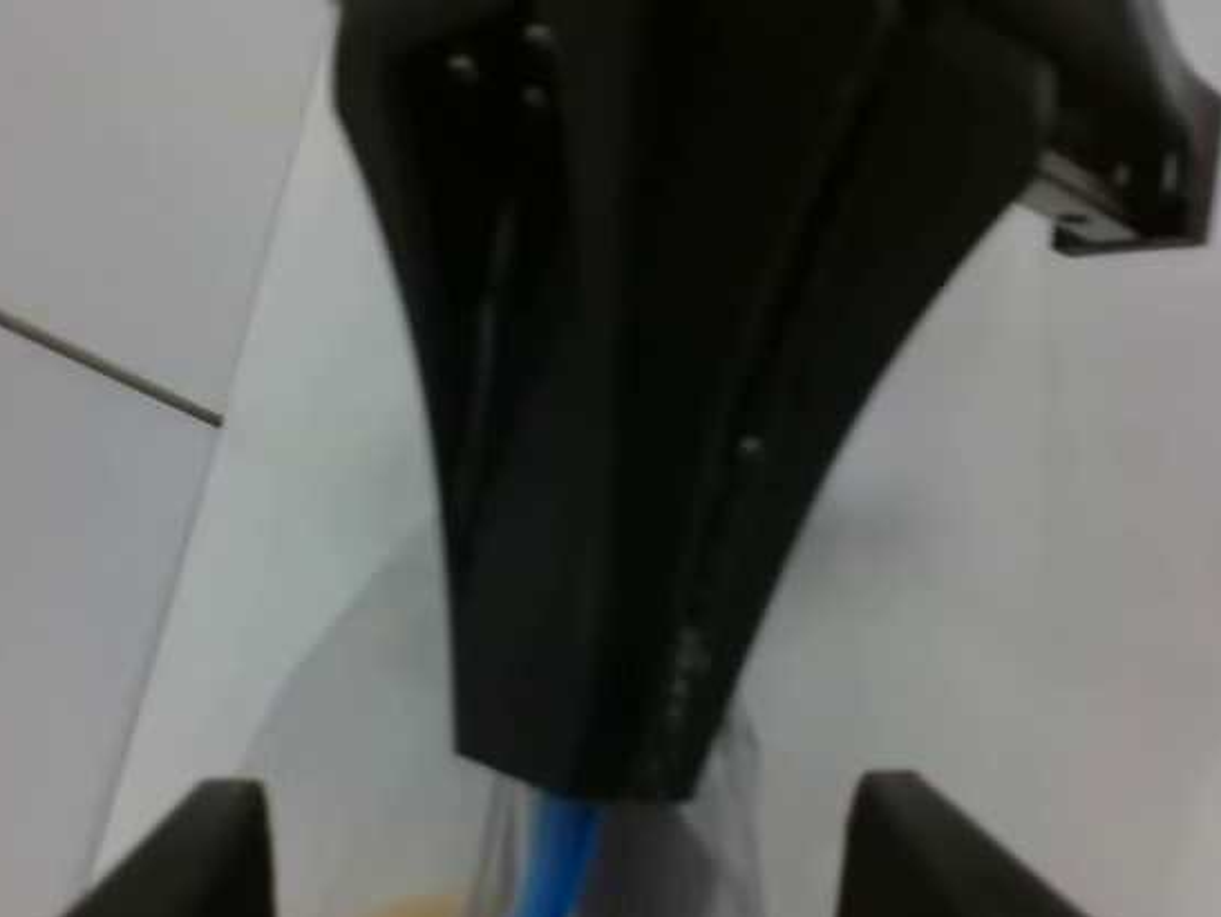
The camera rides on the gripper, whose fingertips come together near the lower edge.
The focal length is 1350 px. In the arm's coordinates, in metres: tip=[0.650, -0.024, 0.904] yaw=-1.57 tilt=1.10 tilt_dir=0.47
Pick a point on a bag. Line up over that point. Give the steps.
Bag: pixel (392, 895)
Spot straight below the gripper: below the image
Error right in the image ~ -0.202 m
Error up in the image ~ 0.068 m
Image right, in the arm's axes = (cos(yaw), sin(yaw)) = (cos(-1.57), sin(-1.57)) = (0.001, -1.000)
Image up, in the arm's axes = (-sin(yaw), cos(yaw)) = (1.000, 0.001)
Move = error right * image right + error up * image up = -0.202 * (0.001, -1.000) + 0.068 * (1.000, 0.001) = (0.068, 0.202) m
Goal = tip + move = (0.650, -0.024) + (0.068, 0.202) = (0.718, 0.178) m
Length of the move = sqrt(0.068**2 + 0.202**2) = 0.213 m
Lined up before moving (within 0.02 m)? 0.213 >= 0.02, so no
